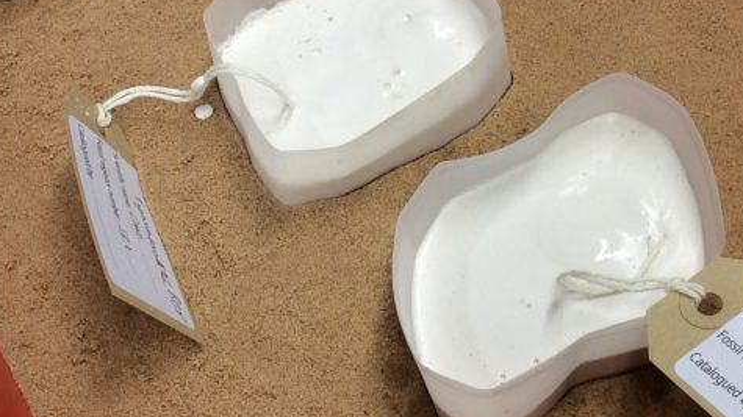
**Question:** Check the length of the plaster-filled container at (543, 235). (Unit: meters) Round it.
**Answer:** Approx. 0.10 m.

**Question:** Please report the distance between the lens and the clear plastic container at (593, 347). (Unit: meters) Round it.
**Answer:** Approx. 0.40 m.

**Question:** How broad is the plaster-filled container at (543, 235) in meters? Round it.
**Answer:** Approx. 0.07 m.

